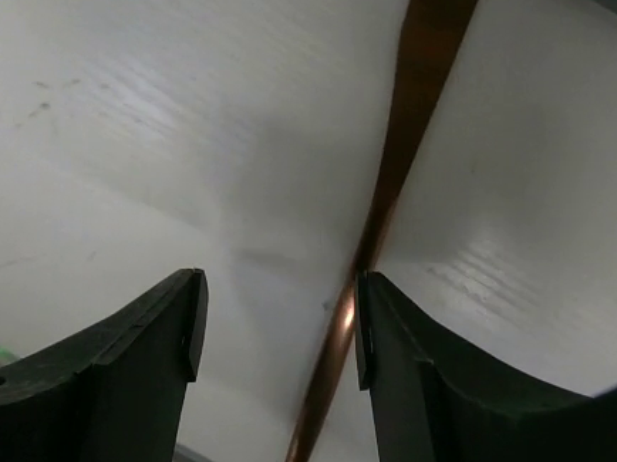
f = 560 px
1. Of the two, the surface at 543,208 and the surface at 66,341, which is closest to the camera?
the surface at 66,341
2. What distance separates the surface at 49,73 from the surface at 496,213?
approx. 12.8 cm
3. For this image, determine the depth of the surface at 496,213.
approx. 14.6 cm
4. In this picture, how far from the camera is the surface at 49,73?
approx. 15.2 cm
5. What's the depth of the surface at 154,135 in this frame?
approx. 15.4 cm
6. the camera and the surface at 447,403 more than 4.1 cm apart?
yes
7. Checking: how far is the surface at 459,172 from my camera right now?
approx. 14.3 cm
